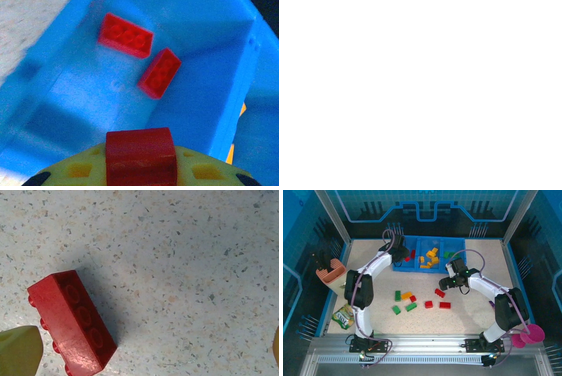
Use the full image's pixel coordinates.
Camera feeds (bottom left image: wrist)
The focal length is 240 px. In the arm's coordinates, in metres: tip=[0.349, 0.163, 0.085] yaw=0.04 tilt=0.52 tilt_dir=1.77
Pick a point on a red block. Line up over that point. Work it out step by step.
Red block: pixel (73, 324)
Going straight down, the gripper lands at: (166, 303)
Offset right in the image ≈ -0.053 m
Offset up in the image ≈ -0.008 m
Image right, in the arm's axes = (cos(yaw), sin(yaw)) = (cos(0.04), sin(0.04)) = (0.999, 0.040)
Image up, in the arm's axes = (-sin(yaw), cos(yaw)) = (-0.040, 0.999)
Move = offset right × image right + offset up × image up = -0.053 × (0.999, 0.040) + (-0.008) × (-0.040, 0.999) = (-0.053, -0.010) m
Target = tip + move = (0.349, 0.163) + (-0.053, -0.010) = (0.296, 0.153) m
Length of the move = √((-0.053)² + (-0.010)²) = 0.054 m
Lined up before the move (within 0.02 m)? 0.054 ≥ 0.02, so no
